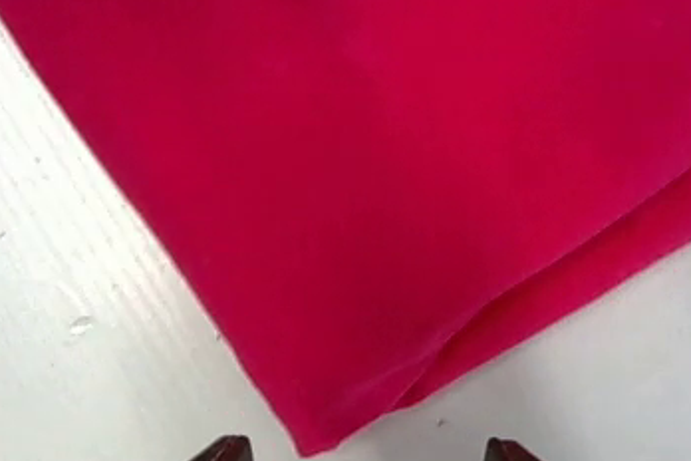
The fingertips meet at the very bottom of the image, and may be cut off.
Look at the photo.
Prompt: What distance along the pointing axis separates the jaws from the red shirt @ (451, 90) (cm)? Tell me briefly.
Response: Close to 8.2 cm.

